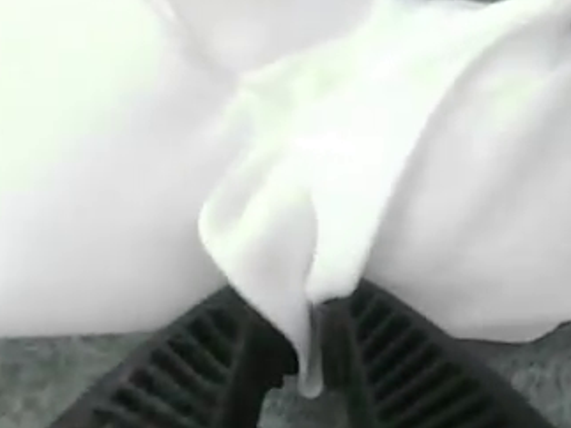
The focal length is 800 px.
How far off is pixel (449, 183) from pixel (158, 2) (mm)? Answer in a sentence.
My estimate is 52 mm.

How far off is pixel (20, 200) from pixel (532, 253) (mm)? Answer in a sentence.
My estimate is 78 mm.

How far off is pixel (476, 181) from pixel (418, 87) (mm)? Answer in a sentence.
My estimate is 17 mm.

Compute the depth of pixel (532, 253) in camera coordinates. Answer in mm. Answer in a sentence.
The depth is 123 mm.

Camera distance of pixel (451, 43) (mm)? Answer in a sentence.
It's about 121 mm away.

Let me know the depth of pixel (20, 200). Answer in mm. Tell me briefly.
123 mm, roughly.

